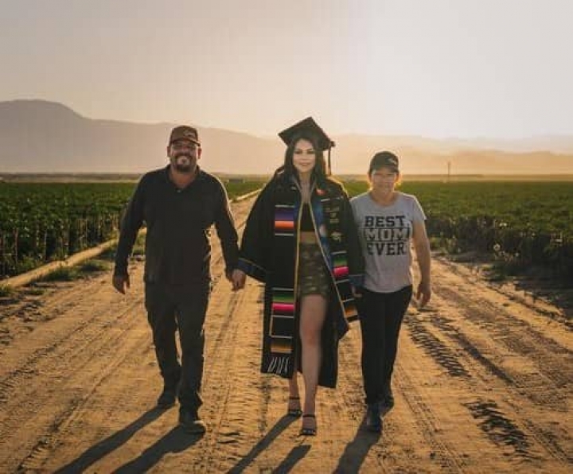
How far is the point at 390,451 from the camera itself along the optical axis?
4941 mm

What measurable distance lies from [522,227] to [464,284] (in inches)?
250

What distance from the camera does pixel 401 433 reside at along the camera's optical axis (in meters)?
5.29

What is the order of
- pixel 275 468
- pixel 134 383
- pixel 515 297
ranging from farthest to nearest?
1. pixel 515 297
2. pixel 134 383
3. pixel 275 468

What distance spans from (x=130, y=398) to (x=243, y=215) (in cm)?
2677

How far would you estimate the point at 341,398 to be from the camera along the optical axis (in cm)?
619

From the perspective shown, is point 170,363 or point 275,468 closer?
point 275,468

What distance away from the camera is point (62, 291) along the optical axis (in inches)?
467

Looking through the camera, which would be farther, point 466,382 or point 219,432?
point 466,382

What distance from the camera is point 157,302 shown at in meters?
5.65

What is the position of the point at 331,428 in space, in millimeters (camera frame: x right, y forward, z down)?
(297, 5398, 1265)

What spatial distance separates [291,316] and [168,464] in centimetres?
124

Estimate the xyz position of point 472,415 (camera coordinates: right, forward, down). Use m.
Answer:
(1.29, 5.66, 1.24)

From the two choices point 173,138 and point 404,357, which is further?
point 404,357

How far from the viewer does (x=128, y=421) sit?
5453mm

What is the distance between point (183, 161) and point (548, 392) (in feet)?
10.9

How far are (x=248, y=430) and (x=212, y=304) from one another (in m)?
5.49

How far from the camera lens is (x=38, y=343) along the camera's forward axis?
7992mm

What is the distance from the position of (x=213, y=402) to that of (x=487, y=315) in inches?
192

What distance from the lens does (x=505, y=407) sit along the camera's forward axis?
19.2 feet

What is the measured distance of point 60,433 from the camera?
204 inches

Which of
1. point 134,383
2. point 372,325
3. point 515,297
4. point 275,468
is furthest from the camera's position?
point 515,297

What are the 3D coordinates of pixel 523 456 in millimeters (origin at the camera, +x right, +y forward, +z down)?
(1399, 4824, 1295)
